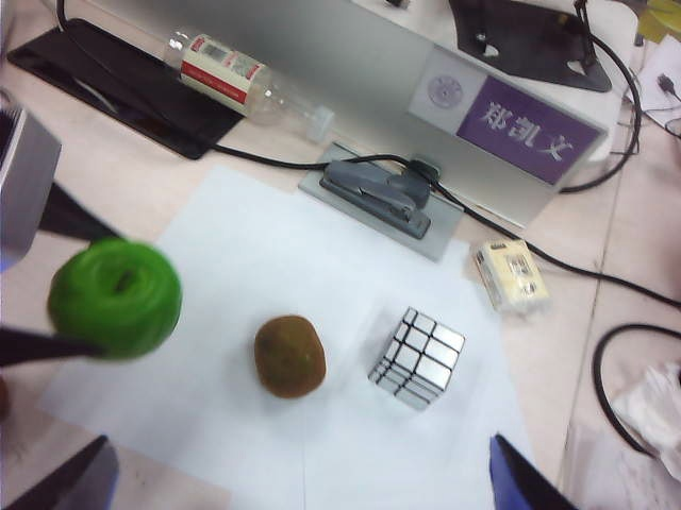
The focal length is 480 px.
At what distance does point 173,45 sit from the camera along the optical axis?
556 mm

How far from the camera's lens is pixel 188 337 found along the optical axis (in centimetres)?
44.0

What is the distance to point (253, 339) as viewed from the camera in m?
0.451

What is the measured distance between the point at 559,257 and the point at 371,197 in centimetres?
24.0

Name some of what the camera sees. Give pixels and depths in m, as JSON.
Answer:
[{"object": "stapler", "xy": [381, 194], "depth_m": 0.533}, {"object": "mirrored cube", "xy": [417, 359], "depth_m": 0.410}, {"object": "plastic bottle", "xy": [238, 74], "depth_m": 0.551}, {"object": "white paper sheet", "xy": [319, 426], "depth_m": 0.421}]

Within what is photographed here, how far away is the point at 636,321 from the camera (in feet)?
1.835

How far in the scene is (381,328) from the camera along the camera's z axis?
19.05 inches

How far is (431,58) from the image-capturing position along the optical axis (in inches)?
19.02

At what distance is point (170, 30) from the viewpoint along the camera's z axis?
63.0cm

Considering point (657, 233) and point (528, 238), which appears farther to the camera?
point (657, 233)

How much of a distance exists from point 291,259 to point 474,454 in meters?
0.254

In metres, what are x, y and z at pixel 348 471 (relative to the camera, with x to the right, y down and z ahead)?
(0.001, 0.182, 0.406)

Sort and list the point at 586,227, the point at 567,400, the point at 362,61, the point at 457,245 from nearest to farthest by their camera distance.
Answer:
1. the point at 567,400
2. the point at 362,61
3. the point at 457,245
4. the point at 586,227

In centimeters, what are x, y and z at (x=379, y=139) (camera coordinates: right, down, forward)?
(4.0, -14.0, 59.5)

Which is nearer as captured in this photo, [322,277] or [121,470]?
[121,470]

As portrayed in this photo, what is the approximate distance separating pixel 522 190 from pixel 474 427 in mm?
267

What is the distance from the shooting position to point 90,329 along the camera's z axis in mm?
274

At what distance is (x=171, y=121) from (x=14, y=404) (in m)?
0.325
